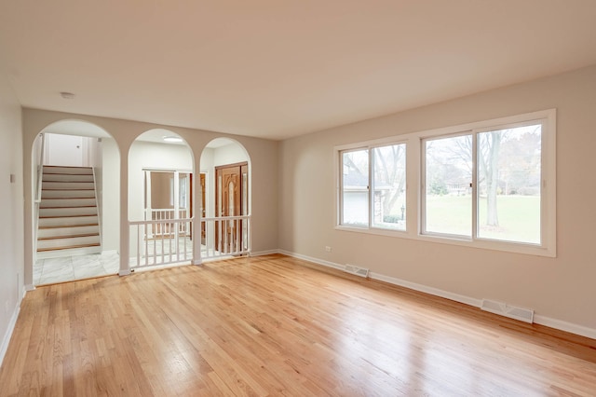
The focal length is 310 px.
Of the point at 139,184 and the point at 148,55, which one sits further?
the point at 139,184

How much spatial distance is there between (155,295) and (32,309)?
124cm

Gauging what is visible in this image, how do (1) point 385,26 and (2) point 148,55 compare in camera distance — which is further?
(2) point 148,55

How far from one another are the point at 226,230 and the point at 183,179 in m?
1.95

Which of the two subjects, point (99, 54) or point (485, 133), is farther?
point (485, 133)

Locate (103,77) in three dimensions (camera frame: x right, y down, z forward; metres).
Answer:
(-1.95, -1.21, 3.10)

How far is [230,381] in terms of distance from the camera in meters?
2.12

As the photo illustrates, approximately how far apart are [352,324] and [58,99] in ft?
14.1

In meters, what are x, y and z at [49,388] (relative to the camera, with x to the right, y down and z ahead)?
(-1.65, 1.26, 2.05)

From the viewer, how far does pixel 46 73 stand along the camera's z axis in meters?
2.98

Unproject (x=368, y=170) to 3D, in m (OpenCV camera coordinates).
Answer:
(1.12, -0.45, 4.93)

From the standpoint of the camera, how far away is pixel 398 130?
439cm

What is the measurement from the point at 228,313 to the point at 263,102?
256 centimetres

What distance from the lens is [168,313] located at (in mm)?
3342

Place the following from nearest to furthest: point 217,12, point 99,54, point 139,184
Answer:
point 217,12 → point 99,54 → point 139,184

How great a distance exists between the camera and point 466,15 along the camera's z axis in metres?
2.03

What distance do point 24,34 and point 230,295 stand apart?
316 cm

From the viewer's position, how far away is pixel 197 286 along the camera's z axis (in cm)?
430

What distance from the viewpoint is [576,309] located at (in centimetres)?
287

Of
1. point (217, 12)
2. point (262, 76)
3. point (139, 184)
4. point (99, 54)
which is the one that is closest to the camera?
point (217, 12)

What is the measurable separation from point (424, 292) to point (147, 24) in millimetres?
4099

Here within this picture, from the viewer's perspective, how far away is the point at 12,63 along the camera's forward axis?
274cm

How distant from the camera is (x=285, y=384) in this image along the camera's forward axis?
2.09 meters
